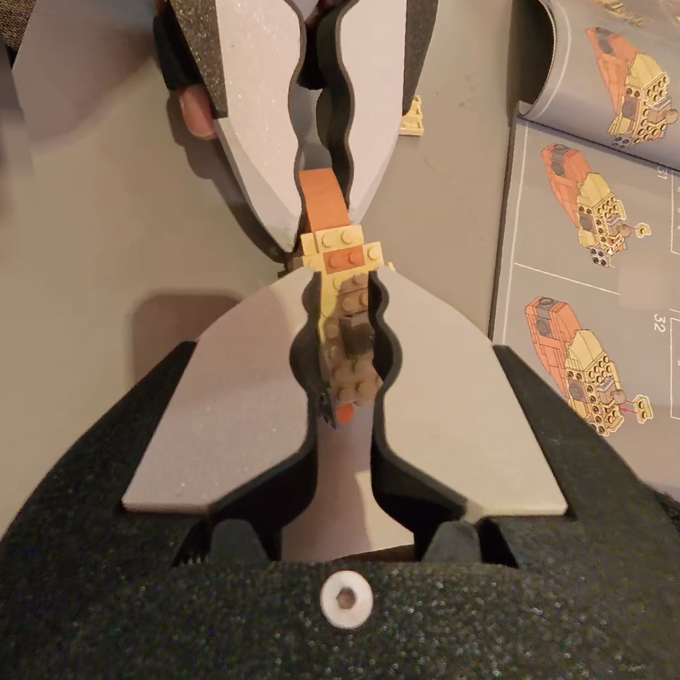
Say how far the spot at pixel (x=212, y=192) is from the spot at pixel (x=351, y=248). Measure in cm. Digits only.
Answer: 8.5
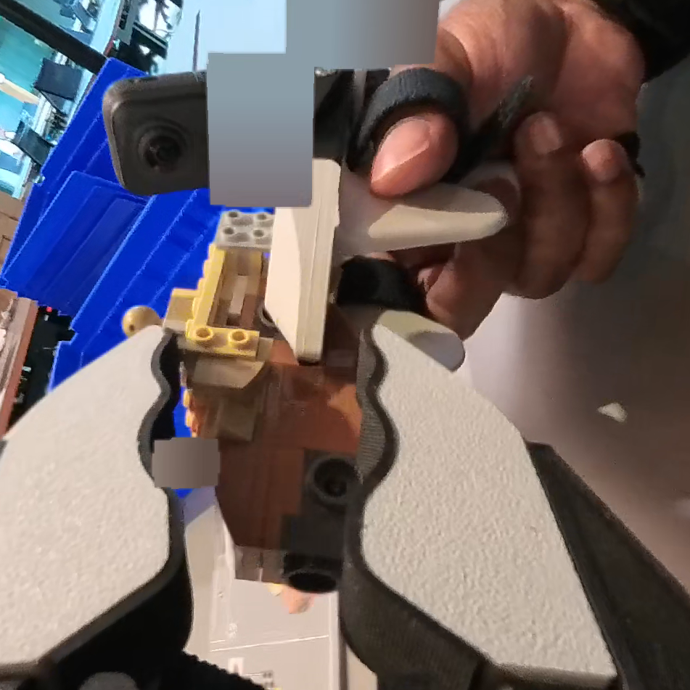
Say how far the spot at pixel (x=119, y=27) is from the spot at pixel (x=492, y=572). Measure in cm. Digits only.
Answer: 483.3
